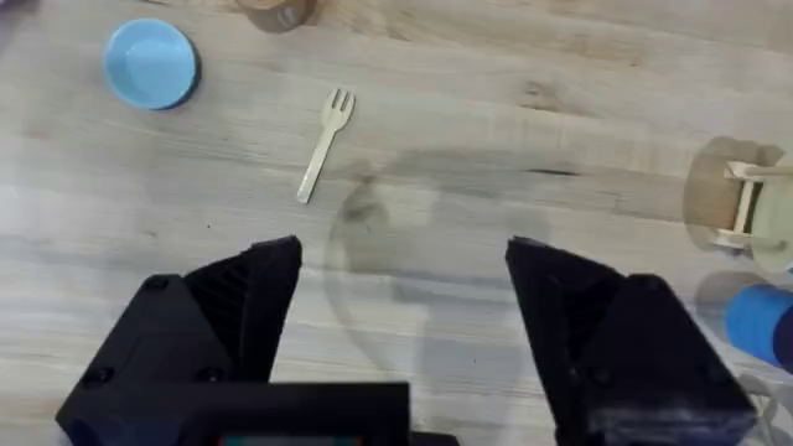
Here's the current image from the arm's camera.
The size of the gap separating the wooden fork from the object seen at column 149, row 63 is 11.4 cm.
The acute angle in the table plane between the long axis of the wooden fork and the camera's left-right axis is 71 deg.
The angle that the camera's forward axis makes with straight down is 6 deg.
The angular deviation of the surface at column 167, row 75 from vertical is 84 deg.
